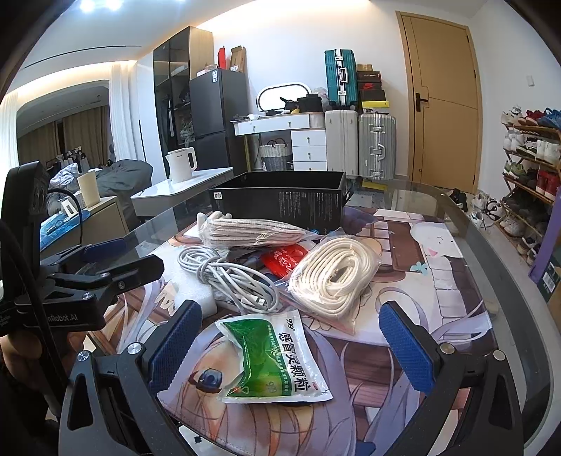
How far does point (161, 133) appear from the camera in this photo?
239.7 centimetres

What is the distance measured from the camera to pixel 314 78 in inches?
73.08

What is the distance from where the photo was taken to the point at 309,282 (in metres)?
0.173

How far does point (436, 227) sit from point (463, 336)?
22.1 centimetres

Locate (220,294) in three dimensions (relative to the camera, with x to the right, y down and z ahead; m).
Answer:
(-0.071, 0.051, 0.205)

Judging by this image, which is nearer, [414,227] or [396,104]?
[414,227]

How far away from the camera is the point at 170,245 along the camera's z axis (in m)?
0.302

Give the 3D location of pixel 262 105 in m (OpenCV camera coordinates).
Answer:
(-0.341, -1.633, 2.155)

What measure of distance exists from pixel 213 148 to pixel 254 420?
259.5 centimetres

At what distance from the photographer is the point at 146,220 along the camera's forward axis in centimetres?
120.9

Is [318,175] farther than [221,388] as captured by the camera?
Yes

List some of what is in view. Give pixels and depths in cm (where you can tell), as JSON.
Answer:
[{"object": "coiled grey cable", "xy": [228, 277]}, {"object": "bagged striped cloth", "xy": [252, 232], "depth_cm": 20.1}, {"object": "green-and-white medicine pouch", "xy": [277, 358], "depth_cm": 12.9}, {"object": "open black box", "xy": [281, 202], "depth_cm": 24.8}, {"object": "bagged white rope coil", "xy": [333, 277]}, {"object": "red packet", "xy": [288, 258], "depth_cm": 21.0}]

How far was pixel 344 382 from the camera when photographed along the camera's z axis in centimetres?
11.9

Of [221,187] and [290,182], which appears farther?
[290,182]

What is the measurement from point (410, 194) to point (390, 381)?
0.469m

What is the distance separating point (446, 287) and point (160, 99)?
3478 millimetres

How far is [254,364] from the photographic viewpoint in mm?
119

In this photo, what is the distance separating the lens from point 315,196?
0.761ft
